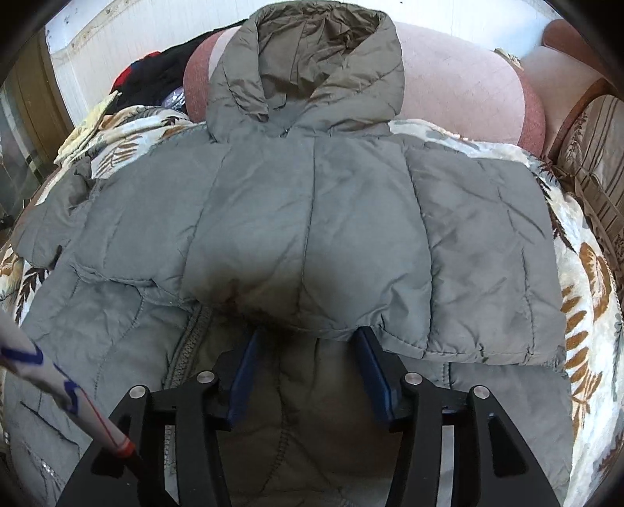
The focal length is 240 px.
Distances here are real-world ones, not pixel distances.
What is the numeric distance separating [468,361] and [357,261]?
7.9 cm

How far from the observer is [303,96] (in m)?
0.312

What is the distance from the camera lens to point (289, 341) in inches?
4.55

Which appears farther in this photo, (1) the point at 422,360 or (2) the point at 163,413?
(1) the point at 422,360

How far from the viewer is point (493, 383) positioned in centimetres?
9.4

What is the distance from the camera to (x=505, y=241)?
0.118 m

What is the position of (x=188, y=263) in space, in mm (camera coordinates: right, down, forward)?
(-66, -2, 121)

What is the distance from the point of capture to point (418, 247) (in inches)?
4.82

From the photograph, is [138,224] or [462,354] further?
[138,224]

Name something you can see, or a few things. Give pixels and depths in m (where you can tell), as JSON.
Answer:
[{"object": "grey hooded puffer jacket", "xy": [312, 218], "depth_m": 0.130}, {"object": "pink cushion", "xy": [460, 86]}, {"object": "leaf-patterned blanket", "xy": [585, 273]}]

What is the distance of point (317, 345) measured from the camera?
0.113 metres

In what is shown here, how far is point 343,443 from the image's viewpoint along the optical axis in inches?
3.40

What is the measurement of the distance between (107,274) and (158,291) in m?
0.042

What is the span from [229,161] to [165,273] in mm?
99

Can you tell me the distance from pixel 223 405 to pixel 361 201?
125 mm

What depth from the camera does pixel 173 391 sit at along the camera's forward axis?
0.219ft

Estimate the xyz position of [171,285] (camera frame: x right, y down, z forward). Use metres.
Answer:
(-0.078, 0.010, 0.121)

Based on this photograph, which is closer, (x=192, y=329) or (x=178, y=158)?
(x=192, y=329)
